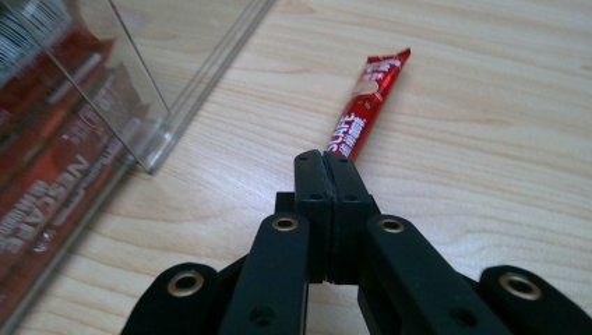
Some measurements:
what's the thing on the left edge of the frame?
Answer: It's a clear plastic box with red Nescafe packets in it.
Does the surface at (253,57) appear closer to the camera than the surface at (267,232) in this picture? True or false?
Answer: False
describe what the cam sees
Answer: A closed black gripper points at a slim red sachet on a light wood-grain surface, with a clear box of red packets to the left.
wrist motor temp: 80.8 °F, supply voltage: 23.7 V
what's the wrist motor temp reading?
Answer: The wrist motor temp is 80.8 °F.
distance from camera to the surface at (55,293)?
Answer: 12.1 centimetres
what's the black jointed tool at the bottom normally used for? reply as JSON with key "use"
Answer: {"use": "gripping and picking up objects"}
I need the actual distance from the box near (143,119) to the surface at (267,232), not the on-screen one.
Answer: 9.8 centimetres
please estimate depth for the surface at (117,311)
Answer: 11.7 centimetres
